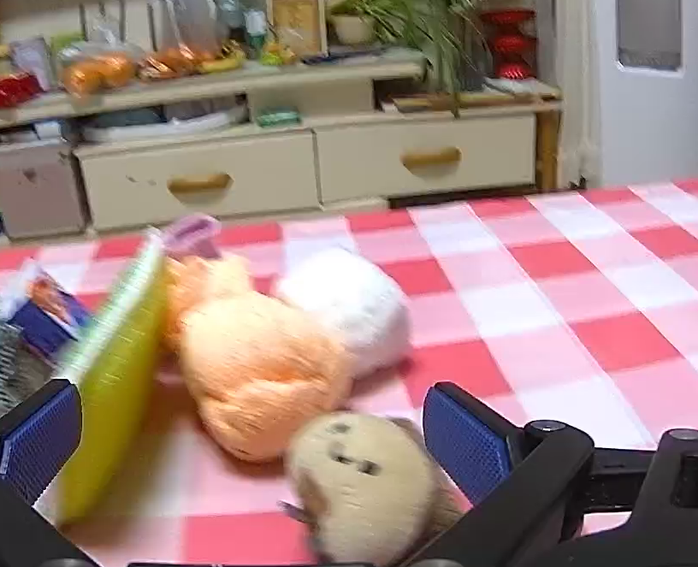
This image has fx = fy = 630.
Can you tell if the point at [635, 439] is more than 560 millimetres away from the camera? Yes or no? no
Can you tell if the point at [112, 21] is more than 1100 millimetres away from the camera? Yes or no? yes
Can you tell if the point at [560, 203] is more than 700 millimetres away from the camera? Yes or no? no
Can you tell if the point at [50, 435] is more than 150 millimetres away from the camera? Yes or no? no
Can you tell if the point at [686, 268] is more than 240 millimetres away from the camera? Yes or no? yes
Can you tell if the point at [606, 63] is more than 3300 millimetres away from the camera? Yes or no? no
